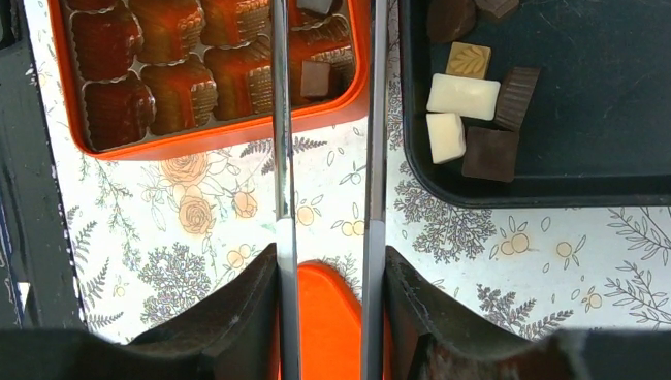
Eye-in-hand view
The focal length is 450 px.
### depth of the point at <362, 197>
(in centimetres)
28.3 centimetres

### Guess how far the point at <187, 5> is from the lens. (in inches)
10.8 inches

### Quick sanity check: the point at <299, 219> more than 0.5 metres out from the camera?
no

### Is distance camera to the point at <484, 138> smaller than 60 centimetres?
yes

